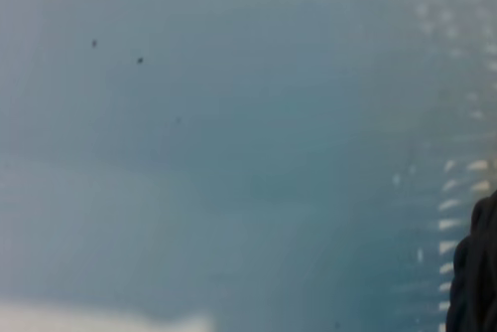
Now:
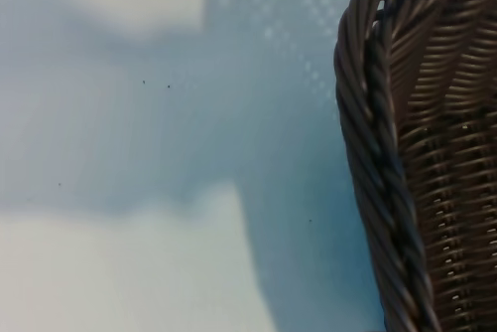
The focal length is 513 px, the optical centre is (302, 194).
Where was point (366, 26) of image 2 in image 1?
moved
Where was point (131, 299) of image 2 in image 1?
out of view
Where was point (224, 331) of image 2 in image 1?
out of view
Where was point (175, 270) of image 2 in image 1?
out of view
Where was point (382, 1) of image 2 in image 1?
moved
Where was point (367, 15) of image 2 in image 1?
moved
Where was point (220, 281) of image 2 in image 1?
out of view
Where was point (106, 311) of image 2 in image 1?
out of view
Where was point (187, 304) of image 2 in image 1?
out of view
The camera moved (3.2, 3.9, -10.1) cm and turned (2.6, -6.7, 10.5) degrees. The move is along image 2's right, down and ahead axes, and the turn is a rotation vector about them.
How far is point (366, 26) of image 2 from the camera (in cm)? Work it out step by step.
Same point in image 1: it moved, so can't triangulate
Depth ~ 11.6 cm
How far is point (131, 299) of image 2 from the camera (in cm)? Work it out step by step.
Same point in image 1: out of view, so can't triangulate
Depth ~ 14.6 cm
